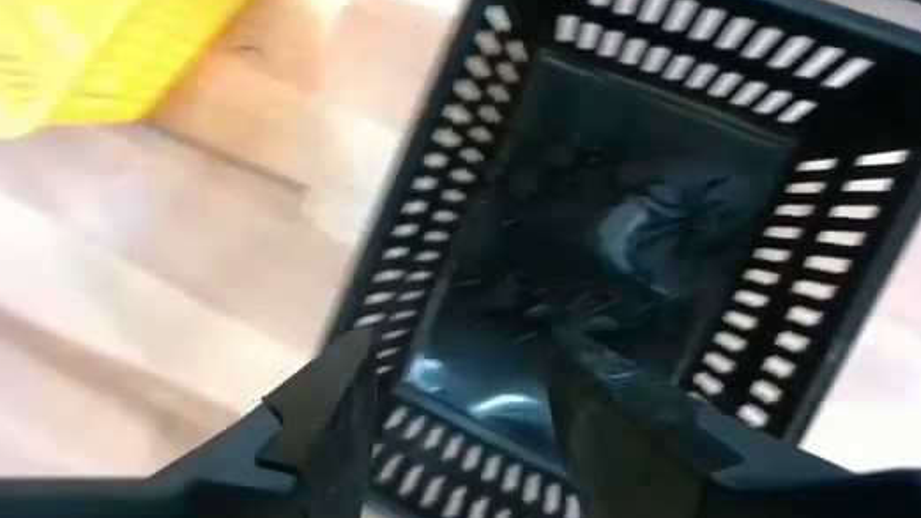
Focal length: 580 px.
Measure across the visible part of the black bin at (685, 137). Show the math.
Actual size ≈ 11.3 cm
Edge pixels: (399, 166), (839, 359)
Size in pixels = √((839 - 399)² + (359 - 166)²) = 480 px
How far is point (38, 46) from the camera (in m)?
0.210
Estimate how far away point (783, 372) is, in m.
0.142
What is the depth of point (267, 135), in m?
0.214
